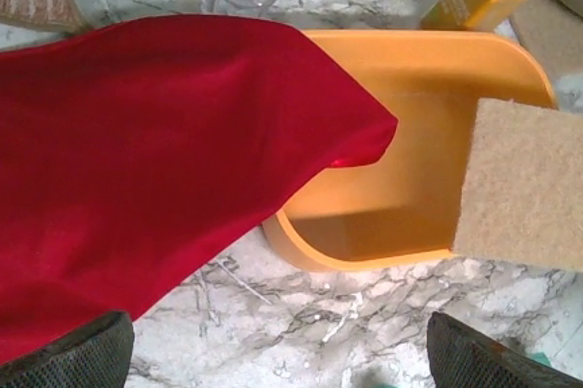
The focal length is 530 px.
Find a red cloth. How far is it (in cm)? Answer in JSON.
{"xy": [42, 189], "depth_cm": 30.9}
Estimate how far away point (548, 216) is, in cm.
34.4
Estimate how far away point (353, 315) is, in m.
0.382
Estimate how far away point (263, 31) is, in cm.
32.8
